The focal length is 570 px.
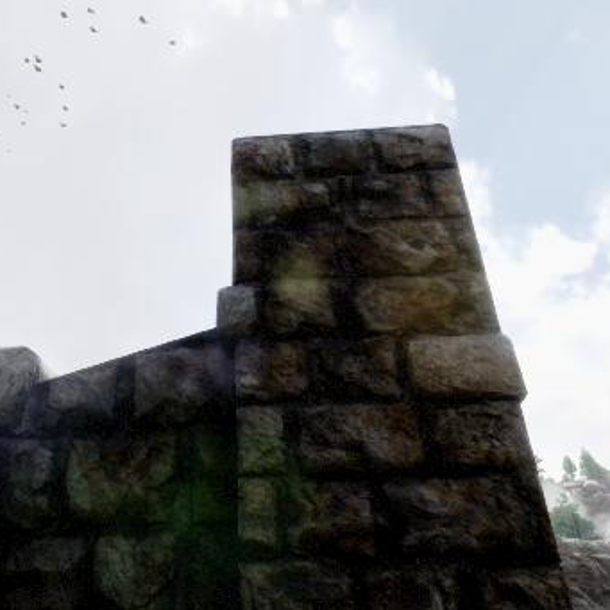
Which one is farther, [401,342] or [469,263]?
[469,263]

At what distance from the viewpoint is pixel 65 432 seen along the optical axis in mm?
2979

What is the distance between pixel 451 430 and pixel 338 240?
3.63 ft

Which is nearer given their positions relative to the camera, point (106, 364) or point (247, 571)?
point (247, 571)

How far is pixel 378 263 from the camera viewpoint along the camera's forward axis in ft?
10.1

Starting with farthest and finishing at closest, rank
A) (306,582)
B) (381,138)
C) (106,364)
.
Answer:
(381,138), (106,364), (306,582)

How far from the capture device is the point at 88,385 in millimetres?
3087

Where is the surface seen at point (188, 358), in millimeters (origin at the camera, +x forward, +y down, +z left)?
(3151, 296, 650)

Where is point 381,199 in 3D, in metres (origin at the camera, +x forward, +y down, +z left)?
(3.26, -0.60, -0.42)

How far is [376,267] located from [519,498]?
1229 millimetres

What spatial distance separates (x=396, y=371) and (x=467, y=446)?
0.44 m

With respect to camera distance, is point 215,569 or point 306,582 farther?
point 215,569

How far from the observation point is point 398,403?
2770 millimetres

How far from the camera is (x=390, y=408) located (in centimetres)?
276

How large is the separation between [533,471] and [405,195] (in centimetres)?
151

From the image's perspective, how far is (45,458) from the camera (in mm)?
2921

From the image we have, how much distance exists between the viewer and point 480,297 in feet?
9.84

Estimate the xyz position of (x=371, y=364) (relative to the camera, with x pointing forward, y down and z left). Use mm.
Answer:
(2850, 279, -310)

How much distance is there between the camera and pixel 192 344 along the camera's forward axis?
3.19 metres

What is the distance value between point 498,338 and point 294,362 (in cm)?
97

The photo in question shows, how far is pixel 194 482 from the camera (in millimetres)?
2877

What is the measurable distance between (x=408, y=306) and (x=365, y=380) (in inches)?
17.7

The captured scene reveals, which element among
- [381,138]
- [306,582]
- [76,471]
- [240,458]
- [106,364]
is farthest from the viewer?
[381,138]
